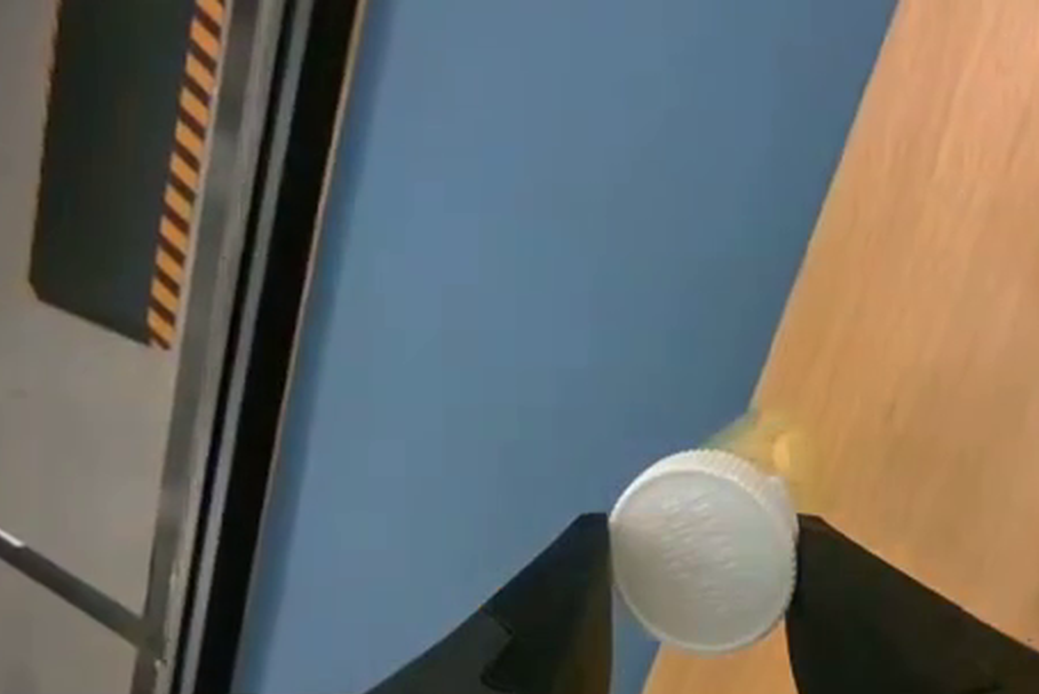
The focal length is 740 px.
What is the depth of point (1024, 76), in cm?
15.8
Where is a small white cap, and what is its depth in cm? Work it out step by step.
Location: (703, 518)
Opposite edges: (702, 450), (702, 651)
Apparent span = 651 − 450 = 201 px
Actual span ≈ 2.6 cm
Depth = focal length × actual span / apparent span = 740 × 2.6 / 201 = 9.6 cm
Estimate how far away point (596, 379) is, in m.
0.264
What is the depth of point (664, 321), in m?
0.253
